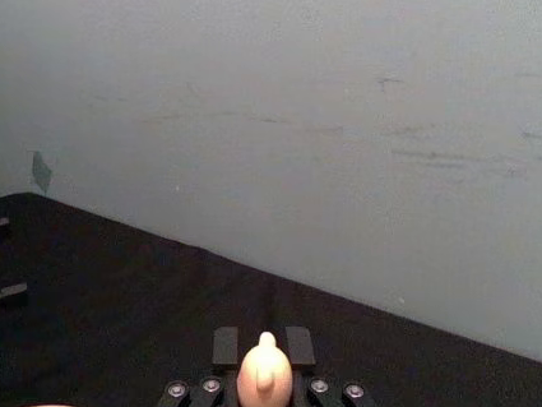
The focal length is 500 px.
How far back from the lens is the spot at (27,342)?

482 mm

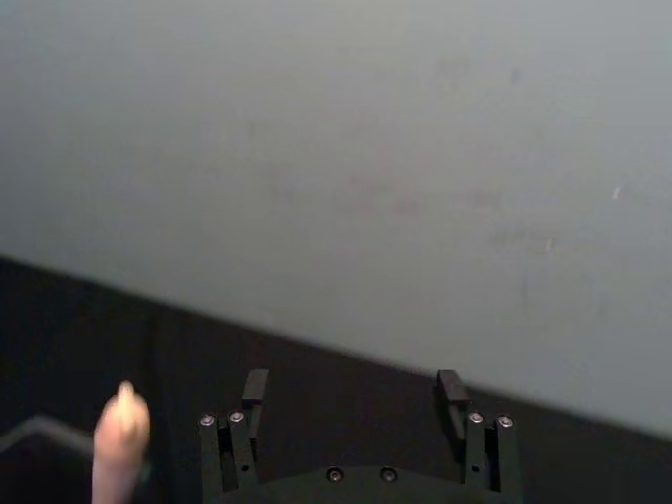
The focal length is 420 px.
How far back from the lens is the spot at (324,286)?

429 mm

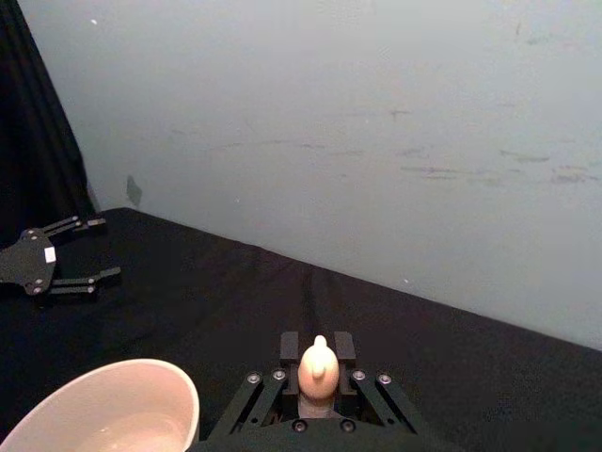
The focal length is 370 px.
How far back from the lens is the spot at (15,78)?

780 mm

